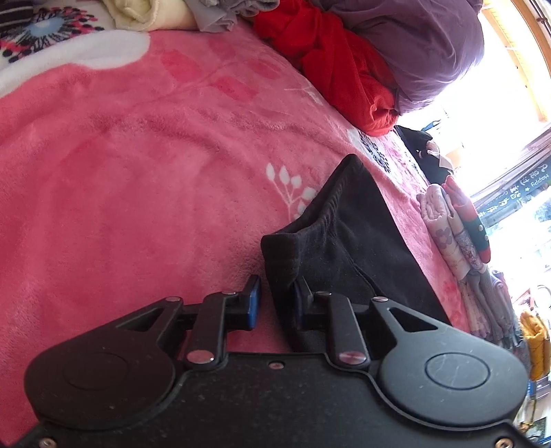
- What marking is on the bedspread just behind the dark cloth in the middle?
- A pale leafy sprig
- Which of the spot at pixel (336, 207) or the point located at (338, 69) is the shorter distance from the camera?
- Looking at the spot at pixel (336, 207) and the point located at (338, 69), what sits nearer the lens is the spot at pixel (336, 207).
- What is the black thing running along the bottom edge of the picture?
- A two-fingered gripper
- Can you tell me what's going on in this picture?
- A black gripper is at a dark piece of fabric lying on a large bedspread, with piles of folded and bundled cloth around the far edges.
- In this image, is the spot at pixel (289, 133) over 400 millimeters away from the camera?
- No
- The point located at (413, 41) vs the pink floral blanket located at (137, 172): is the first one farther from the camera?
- Yes
